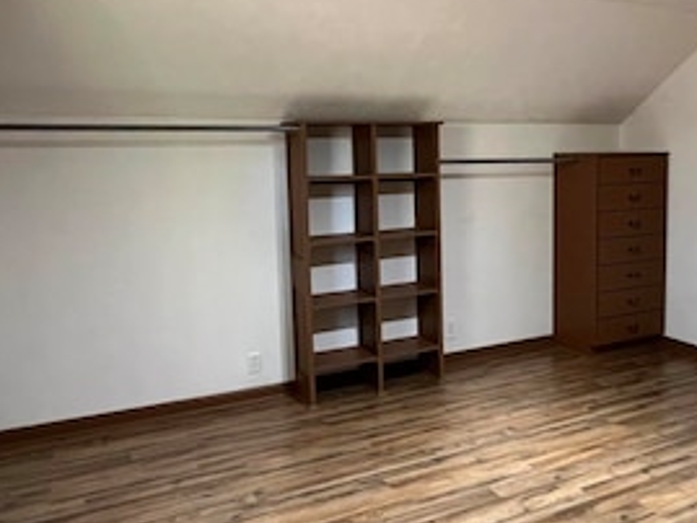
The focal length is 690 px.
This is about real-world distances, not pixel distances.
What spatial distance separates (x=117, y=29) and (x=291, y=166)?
4.01 ft

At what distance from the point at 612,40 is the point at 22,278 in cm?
359

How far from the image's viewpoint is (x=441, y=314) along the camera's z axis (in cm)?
446

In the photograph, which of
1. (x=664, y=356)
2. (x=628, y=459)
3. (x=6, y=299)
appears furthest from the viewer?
(x=664, y=356)

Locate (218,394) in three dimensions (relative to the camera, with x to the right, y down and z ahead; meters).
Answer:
(-0.71, 0.75, 4.21)

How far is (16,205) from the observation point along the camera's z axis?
12.2ft

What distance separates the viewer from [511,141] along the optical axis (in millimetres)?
4737

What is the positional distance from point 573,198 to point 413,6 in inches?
79.9

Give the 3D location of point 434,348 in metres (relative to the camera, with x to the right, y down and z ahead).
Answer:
(0.58, 0.54, 4.44)

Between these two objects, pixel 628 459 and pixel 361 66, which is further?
pixel 361 66

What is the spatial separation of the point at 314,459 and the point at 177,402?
105 centimetres

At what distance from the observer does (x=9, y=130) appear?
365 centimetres

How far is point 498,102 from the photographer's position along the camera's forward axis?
175 inches

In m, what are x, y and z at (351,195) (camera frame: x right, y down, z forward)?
(0.05, -0.43, 4.37)

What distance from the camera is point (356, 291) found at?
14.6 feet

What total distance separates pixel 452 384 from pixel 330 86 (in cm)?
200

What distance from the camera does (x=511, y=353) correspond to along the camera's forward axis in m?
4.93

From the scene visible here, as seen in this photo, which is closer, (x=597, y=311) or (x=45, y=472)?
(x=45, y=472)

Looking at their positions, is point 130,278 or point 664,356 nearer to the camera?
point 130,278

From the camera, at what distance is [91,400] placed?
397cm

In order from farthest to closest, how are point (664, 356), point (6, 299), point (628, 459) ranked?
point (664, 356) > point (6, 299) > point (628, 459)

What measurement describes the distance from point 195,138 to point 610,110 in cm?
298

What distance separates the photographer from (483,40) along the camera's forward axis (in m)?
3.80
